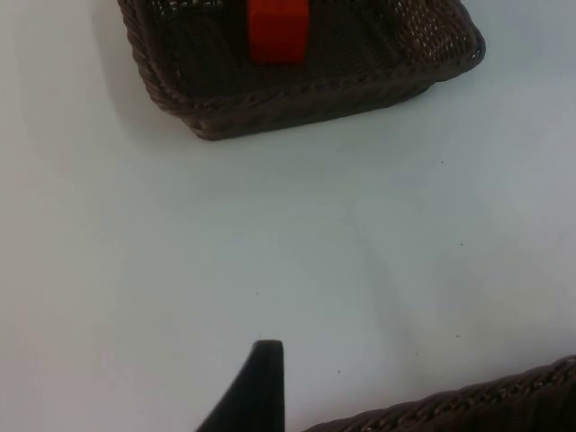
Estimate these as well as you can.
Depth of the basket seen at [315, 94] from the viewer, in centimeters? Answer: 43.2
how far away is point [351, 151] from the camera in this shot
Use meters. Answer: 0.496
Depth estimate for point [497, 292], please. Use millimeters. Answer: 445
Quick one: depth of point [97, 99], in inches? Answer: 19.2
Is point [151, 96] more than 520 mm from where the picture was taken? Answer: Nope.
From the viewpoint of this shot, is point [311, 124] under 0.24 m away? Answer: Nope.
